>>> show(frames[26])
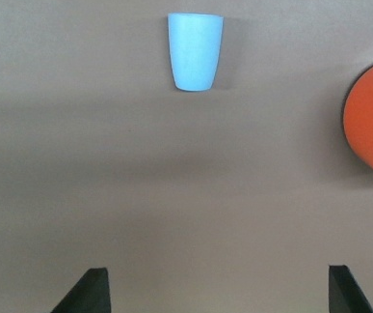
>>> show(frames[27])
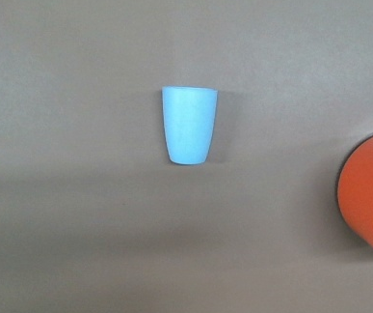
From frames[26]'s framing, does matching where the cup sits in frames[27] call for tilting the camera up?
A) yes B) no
A)
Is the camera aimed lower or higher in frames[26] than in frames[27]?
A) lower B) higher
A)
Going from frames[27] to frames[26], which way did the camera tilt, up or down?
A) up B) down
B)
